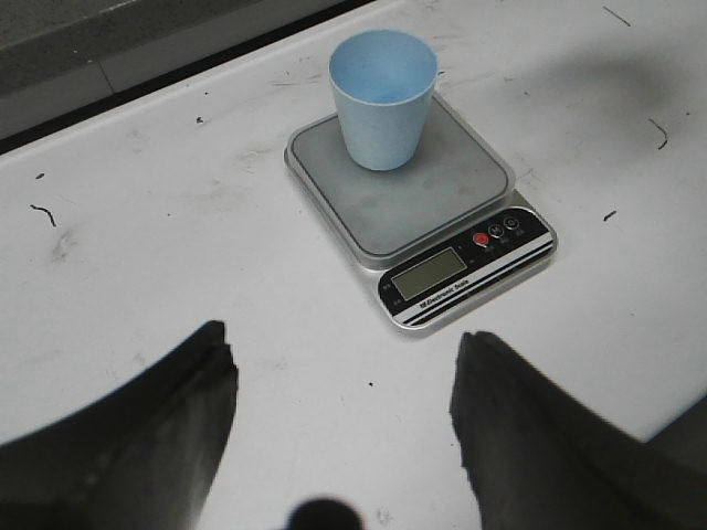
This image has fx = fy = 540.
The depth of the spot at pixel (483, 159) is 431 millimeters.
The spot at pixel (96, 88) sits 511 millimeters from the camera.
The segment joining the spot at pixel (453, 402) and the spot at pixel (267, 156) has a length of 396 millimeters.
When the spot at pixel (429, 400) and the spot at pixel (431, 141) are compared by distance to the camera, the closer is the spot at pixel (429, 400).
